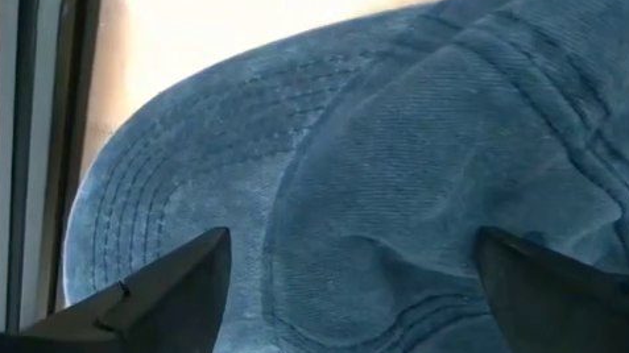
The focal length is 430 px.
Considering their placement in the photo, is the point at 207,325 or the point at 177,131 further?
the point at 177,131

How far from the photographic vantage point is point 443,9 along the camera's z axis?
10.2 centimetres

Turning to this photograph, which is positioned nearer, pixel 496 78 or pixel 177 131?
pixel 496 78

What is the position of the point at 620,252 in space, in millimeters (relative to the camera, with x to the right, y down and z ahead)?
(79, 20, 110)

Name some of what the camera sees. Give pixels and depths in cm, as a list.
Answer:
- blue hat (441, 175): 10.5 cm

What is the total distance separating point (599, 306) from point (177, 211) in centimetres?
10.4

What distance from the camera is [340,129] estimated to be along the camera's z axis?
0.110 metres

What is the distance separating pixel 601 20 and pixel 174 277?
0.105 metres

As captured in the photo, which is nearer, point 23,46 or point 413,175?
point 413,175

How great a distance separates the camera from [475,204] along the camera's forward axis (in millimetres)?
108

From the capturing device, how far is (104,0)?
0.137 meters

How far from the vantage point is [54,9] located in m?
0.128

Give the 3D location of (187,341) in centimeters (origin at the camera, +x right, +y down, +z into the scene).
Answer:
(-2.4, 3.1, 8.0)

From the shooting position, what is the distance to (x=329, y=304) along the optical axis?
4.66 inches

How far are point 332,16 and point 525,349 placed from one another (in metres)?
0.101

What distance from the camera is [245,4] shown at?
0.132 meters

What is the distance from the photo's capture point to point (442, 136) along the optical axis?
0.340 ft

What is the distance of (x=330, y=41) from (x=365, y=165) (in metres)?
0.034
